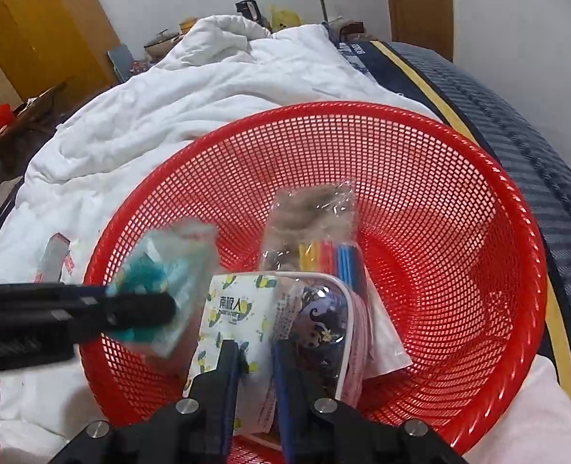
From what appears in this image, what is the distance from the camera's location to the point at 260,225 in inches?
13.01

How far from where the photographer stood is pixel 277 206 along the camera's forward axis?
0.314 m

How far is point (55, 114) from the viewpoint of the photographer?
4.736 ft

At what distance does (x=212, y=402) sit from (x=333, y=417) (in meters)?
0.036

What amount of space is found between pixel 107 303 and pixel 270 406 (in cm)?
8.8

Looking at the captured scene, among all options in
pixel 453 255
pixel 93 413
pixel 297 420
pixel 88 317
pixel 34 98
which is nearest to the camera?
pixel 297 420

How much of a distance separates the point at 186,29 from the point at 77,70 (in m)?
0.873

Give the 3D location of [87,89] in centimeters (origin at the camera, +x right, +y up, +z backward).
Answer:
(-147.2, 117.5, -170.2)

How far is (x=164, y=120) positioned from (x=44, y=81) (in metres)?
2.163

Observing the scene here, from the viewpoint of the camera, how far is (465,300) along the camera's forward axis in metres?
0.199

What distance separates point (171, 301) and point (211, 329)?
0.032 meters

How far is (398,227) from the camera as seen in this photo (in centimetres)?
27.7

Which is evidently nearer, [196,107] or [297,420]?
[297,420]

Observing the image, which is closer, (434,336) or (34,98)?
(434,336)

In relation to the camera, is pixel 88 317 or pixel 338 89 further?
pixel 338 89

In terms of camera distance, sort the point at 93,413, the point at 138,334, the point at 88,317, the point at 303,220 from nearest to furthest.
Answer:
the point at 88,317, the point at 138,334, the point at 93,413, the point at 303,220

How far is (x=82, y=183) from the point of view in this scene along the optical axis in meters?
0.467

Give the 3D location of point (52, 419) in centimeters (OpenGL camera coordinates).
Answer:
(-20.2, -15.8, -15.5)

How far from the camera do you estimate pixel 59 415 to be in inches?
6.22

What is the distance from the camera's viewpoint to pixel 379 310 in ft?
0.673

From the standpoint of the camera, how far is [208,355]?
0.121 metres

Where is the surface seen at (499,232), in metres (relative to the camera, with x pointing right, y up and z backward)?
(0.155, 0.006, -0.171)
